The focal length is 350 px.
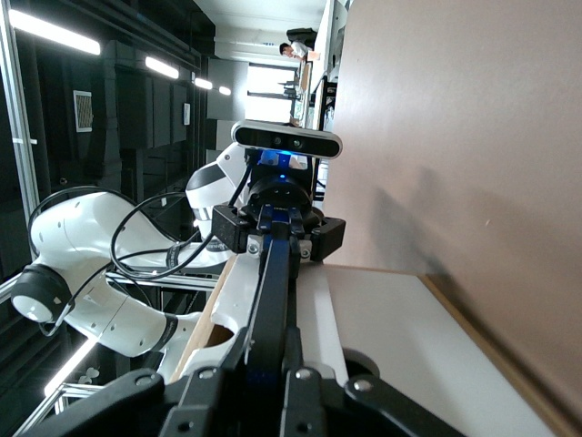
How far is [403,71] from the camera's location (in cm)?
51.3

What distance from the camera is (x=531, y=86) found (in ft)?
0.758

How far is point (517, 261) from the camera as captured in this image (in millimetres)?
227

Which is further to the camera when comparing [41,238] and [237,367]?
[41,238]

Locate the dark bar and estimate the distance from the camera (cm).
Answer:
[272, 291], 18.1 cm

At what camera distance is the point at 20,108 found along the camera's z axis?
4.181 feet

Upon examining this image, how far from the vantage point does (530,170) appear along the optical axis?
224 millimetres

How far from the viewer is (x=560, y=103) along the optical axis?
8.04 inches

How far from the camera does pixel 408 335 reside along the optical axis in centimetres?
23.3

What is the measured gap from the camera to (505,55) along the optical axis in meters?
0.264

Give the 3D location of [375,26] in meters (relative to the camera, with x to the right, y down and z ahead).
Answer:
(0.173, -0.409, 0.741)

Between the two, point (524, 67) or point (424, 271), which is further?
point (424, 271)

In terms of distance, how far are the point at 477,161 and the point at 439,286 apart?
0.121 m

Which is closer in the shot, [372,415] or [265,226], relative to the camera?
[372,415]

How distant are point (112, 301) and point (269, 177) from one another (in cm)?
51.3

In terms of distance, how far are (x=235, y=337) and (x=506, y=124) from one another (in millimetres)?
240

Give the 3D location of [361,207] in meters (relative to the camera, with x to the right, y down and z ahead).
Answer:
(0.136, -0.026, 0.705)

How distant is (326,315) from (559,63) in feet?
0.680
